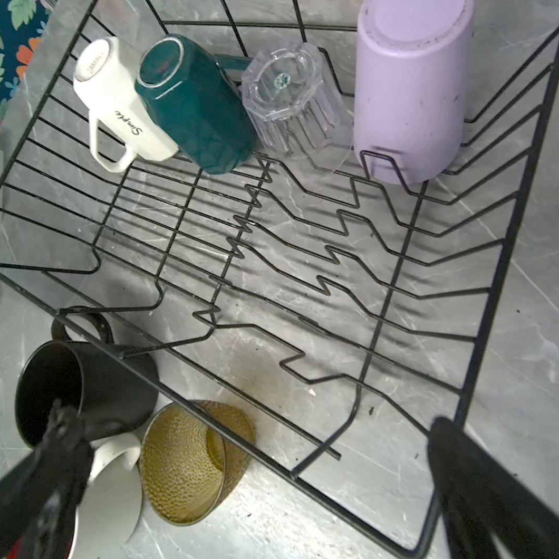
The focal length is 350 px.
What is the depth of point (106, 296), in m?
0.426
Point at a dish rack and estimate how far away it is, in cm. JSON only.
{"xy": [320, 292], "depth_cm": 32.6}
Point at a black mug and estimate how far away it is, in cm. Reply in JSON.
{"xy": [120, 413], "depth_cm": 31.4}
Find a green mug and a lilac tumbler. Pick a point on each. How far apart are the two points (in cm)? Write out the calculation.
Green mug: at (190, 97), depth: about 28.8 cm
Lilac tumbler: at (415, 18), depth: about 19.3 cm
Difference in the image plane: about 13.9 cm
Depth difference = 28.8 - 19.3 = 9.5 cm
Total distance = sqrt(difference in the image plane^2 + depth difference^2) = sqrt(13.9^2 + 9.5^2) = 16.8 cm
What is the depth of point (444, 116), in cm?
22.0
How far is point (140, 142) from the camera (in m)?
0.384
